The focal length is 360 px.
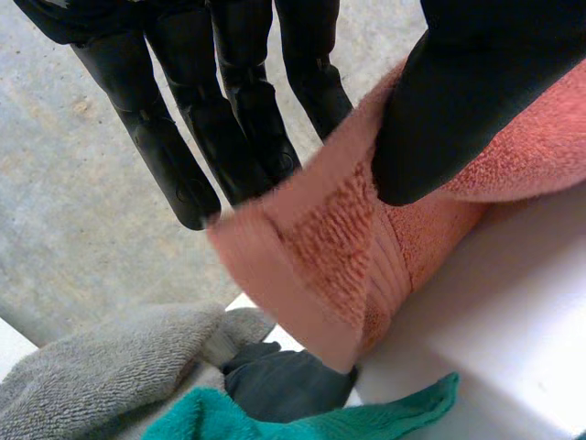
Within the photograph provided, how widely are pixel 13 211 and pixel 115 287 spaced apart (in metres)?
0.195

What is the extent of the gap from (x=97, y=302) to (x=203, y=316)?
0.380m

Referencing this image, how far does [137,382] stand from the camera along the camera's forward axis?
0.827 ft

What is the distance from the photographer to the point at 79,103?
22.42 inches

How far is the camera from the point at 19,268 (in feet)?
1.878

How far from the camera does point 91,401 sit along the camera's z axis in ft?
0.754

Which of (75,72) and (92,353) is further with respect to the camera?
(75,72)

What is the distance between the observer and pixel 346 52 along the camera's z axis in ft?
2.222

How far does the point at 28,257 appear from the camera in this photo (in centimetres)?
57.4

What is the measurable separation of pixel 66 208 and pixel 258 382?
1.546 feet

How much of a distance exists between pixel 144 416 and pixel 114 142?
0.466 meters

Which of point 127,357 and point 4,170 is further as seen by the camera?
point 4,170

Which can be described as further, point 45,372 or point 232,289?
point 232,289

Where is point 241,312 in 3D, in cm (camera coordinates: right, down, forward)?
(-6.6, 11.1, 44.8)

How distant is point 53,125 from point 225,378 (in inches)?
19.60

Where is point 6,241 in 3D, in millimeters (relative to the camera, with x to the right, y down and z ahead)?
(-455, 29, 564)

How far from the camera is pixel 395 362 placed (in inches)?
10.34

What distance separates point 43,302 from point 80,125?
0.972ft

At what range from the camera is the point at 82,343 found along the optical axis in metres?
0.279

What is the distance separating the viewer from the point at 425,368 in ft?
0.800

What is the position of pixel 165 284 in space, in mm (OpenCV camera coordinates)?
(-227, 109, 633)
